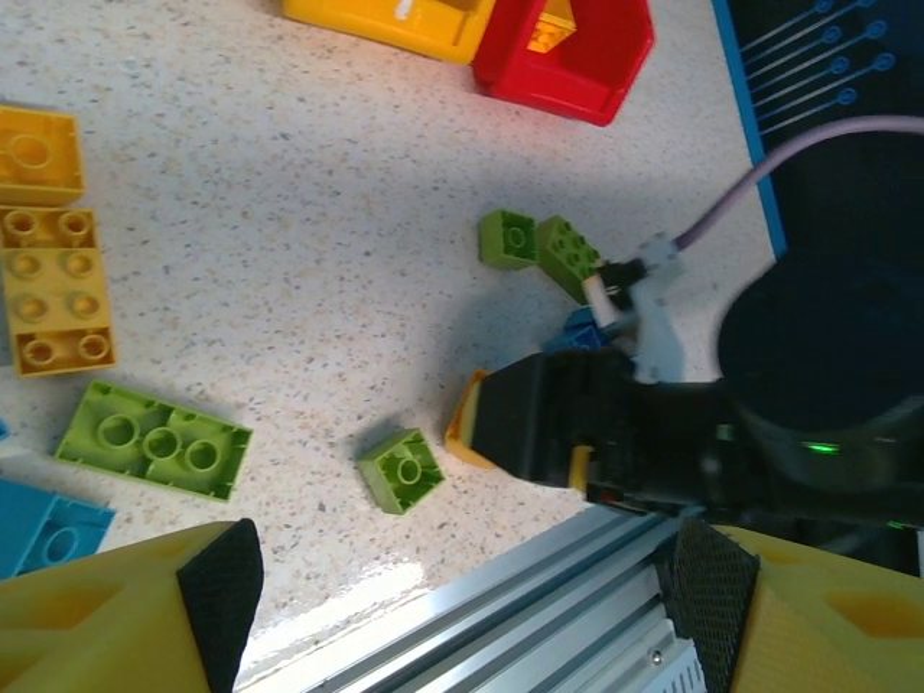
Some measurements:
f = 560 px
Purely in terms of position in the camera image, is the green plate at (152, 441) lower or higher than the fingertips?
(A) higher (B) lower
(A)
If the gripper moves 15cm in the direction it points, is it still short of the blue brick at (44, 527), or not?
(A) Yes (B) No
(B)
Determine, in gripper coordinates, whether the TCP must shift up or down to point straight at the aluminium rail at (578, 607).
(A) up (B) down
(B)
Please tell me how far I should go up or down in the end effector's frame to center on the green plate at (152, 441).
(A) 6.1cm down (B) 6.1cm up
(A)
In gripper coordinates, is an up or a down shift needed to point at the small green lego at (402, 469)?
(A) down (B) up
(A)
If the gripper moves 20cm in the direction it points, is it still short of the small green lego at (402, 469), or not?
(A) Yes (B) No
(B)
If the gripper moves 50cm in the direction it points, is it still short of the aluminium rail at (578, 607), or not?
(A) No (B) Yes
(A)
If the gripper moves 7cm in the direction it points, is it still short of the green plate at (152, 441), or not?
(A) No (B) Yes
(B)
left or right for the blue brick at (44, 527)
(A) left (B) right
(A)
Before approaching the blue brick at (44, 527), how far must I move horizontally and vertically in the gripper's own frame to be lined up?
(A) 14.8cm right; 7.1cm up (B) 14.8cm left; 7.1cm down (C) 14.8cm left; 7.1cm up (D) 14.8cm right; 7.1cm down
(B)
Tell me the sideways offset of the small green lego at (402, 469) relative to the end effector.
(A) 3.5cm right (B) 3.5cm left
(B)
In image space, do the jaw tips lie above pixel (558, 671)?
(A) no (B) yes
(B)
